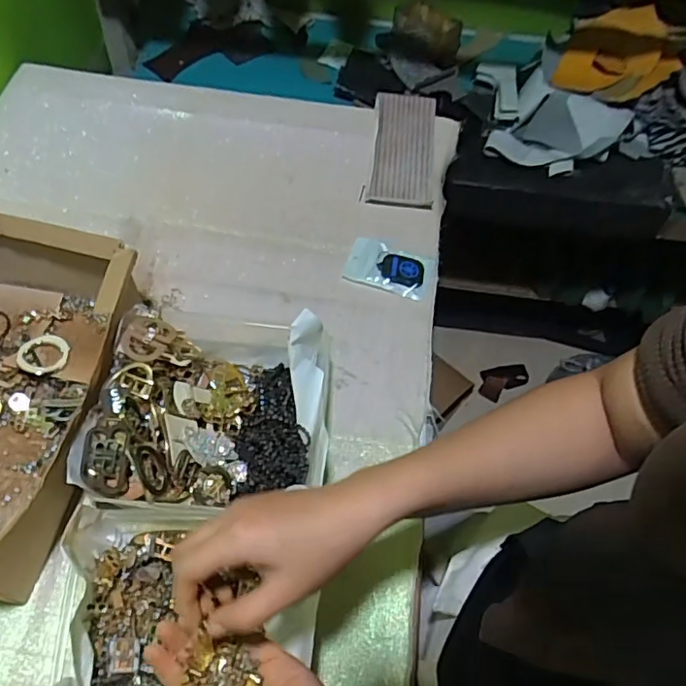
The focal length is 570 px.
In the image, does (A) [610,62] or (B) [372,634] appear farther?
(A) [610,62]

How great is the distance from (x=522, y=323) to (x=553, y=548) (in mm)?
1212

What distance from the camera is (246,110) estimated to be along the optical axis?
777 millimetres

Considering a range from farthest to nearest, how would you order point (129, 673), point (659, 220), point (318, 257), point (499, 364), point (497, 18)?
point (499, 364)
point (497, 18)
point (659, 220)
point (318, 257)
point (129, 673)

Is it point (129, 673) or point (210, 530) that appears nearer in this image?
point (210, 530)

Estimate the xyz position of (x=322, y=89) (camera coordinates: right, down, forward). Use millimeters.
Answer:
(-40, -425, 1027)

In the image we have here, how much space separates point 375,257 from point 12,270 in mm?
402

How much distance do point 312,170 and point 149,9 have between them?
2.110ft

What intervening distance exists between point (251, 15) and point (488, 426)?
1.028 m

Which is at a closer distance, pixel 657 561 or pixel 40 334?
pixel 657 561

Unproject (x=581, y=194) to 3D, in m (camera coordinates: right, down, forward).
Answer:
(0.358, -0.221, 0.947)

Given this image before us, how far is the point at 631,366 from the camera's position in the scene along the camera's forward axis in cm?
36.3

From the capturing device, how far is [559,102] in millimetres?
952

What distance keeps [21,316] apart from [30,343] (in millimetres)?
44

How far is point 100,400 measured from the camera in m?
0.467

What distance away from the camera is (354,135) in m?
0.774

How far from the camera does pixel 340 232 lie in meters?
0.708

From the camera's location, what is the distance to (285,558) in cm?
30.4

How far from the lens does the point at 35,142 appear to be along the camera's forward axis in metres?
0.717

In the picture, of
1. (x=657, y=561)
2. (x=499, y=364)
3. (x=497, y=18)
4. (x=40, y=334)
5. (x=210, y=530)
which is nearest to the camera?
(x=657, y=561)

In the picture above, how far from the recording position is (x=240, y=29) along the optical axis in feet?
3.642

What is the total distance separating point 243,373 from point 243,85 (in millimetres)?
688

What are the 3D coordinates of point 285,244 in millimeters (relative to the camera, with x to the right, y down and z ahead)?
(-70, -115, 692)
